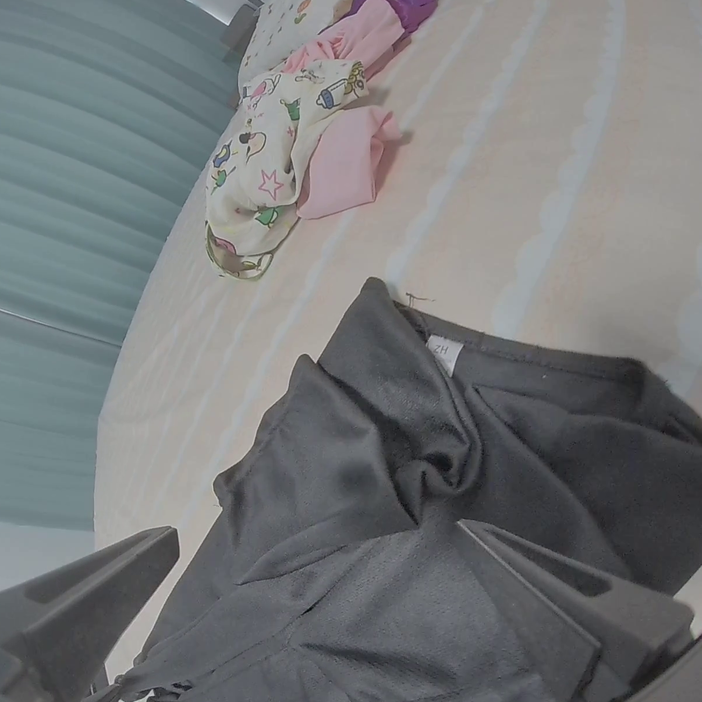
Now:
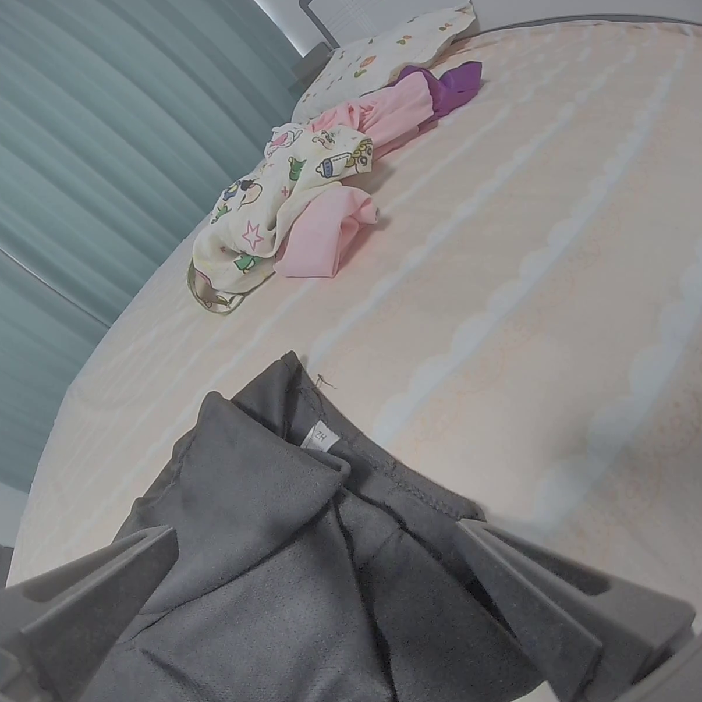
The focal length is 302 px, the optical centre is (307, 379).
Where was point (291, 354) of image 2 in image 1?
[372, 280]
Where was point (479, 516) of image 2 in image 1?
[641, 369]
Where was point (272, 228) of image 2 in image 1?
[289, 171]
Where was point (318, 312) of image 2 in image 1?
[374, 237]
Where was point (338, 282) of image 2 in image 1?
[382, 204]
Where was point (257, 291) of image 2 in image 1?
[285, 244]
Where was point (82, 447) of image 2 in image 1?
[139, 465]
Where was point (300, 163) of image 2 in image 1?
[293, 103]
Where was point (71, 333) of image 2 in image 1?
[85, 364]
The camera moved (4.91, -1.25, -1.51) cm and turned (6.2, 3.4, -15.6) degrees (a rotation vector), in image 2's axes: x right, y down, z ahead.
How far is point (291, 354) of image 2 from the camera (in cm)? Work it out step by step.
Same point in image 1: (372, 280)
Lens distortion: small
Corrected for the turn = (372, 280) rotated by (-6.2, -3.4, 15.6) degrees = (371, 333)
Parallax in x = 371 - 291 = 80 px
Pixels from centre = 371 - 307 = 64 px
Depth = (focal length * move right - pixels from centre * move ahead) / parallax = (302 * 4.91 - 64 * (-1.51)) / 80 = (1482.82 - (-96.64)) / 80 = 1579.46 / 80 = 19.7 cm
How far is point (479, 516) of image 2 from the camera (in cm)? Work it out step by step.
Same point in image 1: (641, 369)
Lens distortion: too large to triangulate
Depth by eye ~ 9.4 cm
